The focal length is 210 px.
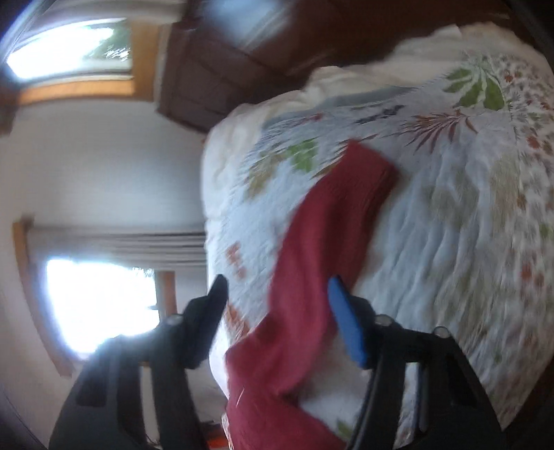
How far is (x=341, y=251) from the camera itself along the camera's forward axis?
0.200 m

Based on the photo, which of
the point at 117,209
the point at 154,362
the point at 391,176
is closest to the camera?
the point at 154,362

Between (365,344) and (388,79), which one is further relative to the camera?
(388,79)

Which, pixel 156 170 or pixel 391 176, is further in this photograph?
pixel 156 170

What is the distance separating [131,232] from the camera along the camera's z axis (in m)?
1.578

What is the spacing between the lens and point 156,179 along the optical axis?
65.28 inches

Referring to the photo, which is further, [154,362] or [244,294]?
[244,294]

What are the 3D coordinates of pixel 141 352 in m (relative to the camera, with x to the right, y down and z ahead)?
(-0.049, 0.046, 0.055)

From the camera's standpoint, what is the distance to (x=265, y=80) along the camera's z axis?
556mm

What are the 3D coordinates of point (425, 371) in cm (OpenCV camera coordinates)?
(5.3, 5.3, 4.8)

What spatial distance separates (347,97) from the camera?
1.060ft

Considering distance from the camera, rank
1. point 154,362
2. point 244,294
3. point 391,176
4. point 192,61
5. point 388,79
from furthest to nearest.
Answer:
point 192,61 → point 244,294 → point 388,79 → point 391,176 → point 154,362

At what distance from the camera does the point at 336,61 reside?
37.1cm

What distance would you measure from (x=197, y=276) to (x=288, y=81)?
2.028 metres

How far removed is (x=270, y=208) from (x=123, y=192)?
1801mm

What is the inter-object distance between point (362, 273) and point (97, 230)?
202.5cm

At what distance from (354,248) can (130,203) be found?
193.3 cm

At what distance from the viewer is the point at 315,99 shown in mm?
407

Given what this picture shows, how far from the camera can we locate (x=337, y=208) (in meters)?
0.205

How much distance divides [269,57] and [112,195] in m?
1.725

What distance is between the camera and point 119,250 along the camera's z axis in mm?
1513

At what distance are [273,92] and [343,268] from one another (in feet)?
2.100

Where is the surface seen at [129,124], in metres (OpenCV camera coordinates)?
(-1.315, -0.897, 1.393)
